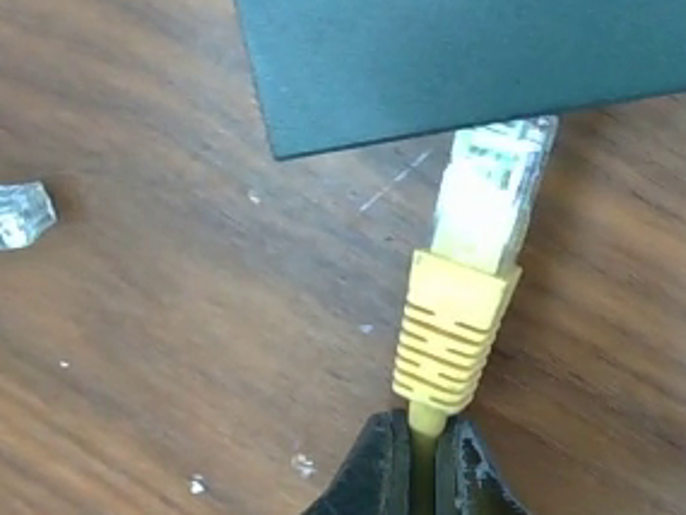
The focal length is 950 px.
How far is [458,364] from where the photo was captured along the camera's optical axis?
5.07 inches

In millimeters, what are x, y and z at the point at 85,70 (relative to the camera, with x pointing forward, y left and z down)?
(155, 40, -29)

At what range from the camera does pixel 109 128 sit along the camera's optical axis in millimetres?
156

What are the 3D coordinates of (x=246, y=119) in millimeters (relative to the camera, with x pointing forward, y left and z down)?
(148, 14, -21)

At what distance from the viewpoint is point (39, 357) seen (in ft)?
0.57

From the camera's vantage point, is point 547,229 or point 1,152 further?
point 1,152

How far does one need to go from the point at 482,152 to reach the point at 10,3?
3.26 inches

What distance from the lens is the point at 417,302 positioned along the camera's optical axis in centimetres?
12.8

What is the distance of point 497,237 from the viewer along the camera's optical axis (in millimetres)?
121

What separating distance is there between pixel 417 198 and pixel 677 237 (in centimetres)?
3.9

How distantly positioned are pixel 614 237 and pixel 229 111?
0.06 m

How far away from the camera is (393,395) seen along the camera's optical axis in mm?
154

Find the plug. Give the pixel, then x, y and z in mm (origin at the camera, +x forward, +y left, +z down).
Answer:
[458, 294], at (125, -15, 5)

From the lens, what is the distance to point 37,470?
0.601 ft

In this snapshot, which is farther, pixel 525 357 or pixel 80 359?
pixel 80 359

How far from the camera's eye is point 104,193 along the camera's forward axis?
160mm

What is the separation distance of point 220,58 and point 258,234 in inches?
1.08

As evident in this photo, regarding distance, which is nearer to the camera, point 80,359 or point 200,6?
point 200,6
